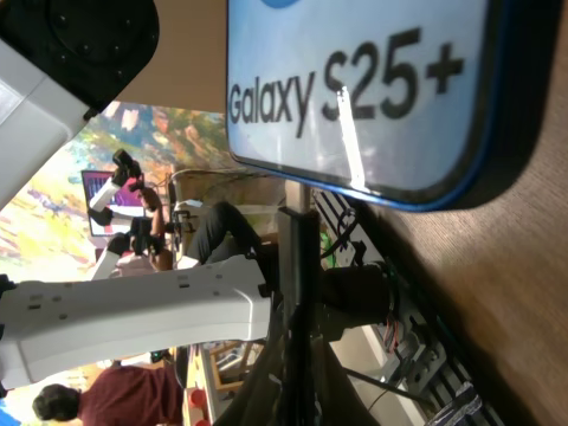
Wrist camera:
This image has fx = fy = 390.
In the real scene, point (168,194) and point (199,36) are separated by 1.81 meters, point to point.
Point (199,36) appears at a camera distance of 0.72 meters.
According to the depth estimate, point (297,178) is 0.07 meters from the camera.
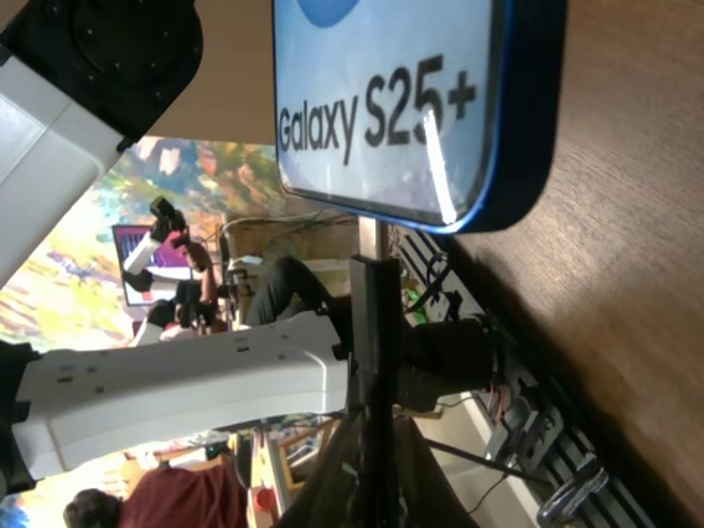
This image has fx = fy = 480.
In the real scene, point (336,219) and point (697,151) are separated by 2.41 meters, point to point.
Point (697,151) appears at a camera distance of 0.26 meters.
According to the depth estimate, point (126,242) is 2.42 meters from the camera.
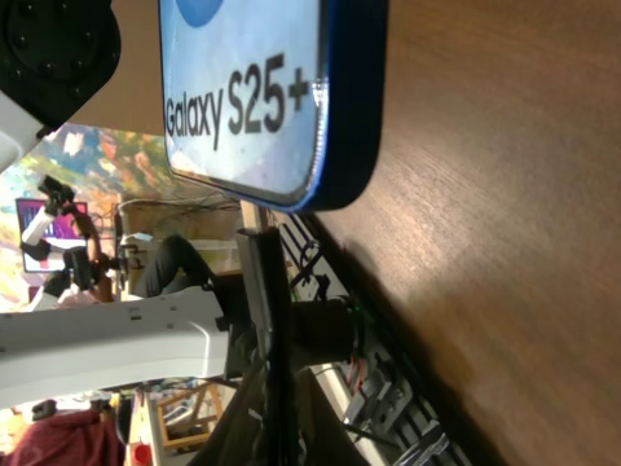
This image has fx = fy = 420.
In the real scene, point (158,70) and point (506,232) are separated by 0.64 meters, point to point.
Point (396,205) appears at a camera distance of 0.41 meters.
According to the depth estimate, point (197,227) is 2.48 meters from the camera.
